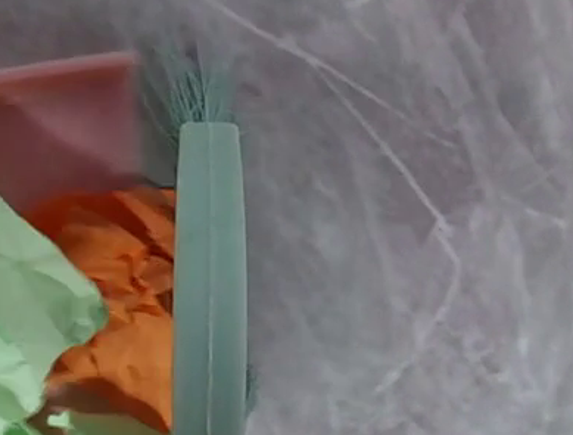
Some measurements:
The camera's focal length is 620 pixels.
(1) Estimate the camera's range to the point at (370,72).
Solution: 0.203 m
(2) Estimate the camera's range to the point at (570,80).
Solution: 0.245 m
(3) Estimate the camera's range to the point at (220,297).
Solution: 0.078 m
